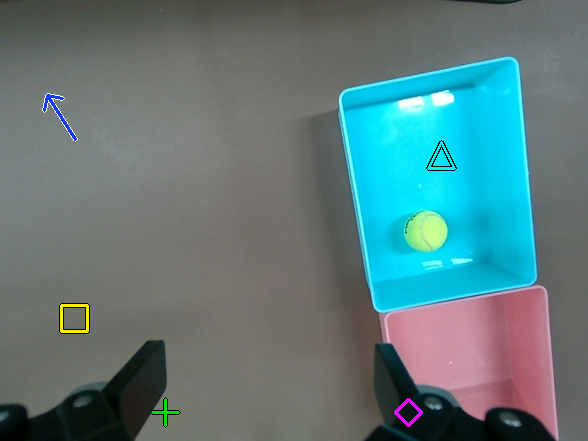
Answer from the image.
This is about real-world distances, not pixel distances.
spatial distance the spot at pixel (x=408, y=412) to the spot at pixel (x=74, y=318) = 69.0 cm
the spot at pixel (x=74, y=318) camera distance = 63.0 cm
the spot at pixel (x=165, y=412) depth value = 65.8 cm
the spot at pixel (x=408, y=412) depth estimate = 10.3 cm
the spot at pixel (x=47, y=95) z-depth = 57.1 cm
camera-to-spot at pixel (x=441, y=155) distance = 58.4 cm
